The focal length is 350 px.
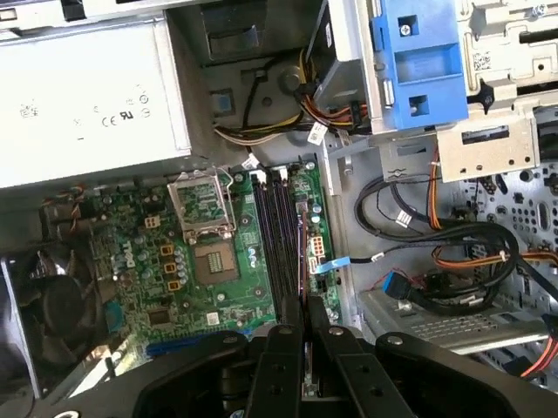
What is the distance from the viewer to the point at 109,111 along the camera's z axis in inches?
7.72

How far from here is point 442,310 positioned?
0.941 feet

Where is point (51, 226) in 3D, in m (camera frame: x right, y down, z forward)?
(-0.188, 0.011, 0.282)

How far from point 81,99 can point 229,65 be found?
0.180m

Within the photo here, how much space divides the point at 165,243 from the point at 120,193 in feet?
0.218

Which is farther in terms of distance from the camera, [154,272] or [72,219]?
[154,272]

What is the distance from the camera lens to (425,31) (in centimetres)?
18.7

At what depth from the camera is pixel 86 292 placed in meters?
0.282

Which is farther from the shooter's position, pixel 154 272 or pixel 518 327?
pixel 154 272

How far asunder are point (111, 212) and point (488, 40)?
1.111ft

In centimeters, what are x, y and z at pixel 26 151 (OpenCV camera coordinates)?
(-14.6, -3.5, 19.6)

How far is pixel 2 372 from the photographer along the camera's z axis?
8.20 inches

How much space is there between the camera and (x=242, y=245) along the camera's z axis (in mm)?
351

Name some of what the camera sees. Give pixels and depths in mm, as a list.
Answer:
- power supply [88,97]: 195 mm

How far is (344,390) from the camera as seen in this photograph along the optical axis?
0.084 metres

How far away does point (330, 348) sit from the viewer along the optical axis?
10.4cm

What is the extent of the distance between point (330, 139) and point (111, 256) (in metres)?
0.251

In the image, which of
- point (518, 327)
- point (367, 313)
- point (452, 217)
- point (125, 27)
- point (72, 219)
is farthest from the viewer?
point (452, 217)
